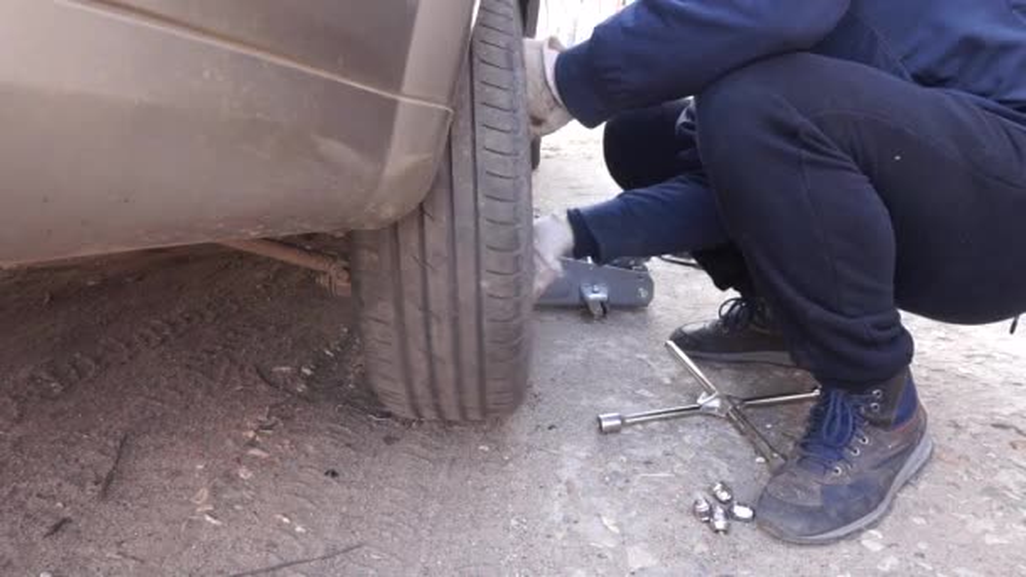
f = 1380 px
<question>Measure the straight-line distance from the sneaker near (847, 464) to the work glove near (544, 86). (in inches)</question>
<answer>27.1 in</answer>
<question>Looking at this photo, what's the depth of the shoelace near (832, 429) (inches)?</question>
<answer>77.9 in</answer>
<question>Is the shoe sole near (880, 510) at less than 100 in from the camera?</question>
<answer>Yes</answer>
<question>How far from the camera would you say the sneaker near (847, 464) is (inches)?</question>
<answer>77.3 in</answer>
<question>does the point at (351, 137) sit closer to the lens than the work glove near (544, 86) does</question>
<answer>Yes</answer>
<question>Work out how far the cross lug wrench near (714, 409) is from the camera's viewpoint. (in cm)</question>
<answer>218.9 cm</answer>
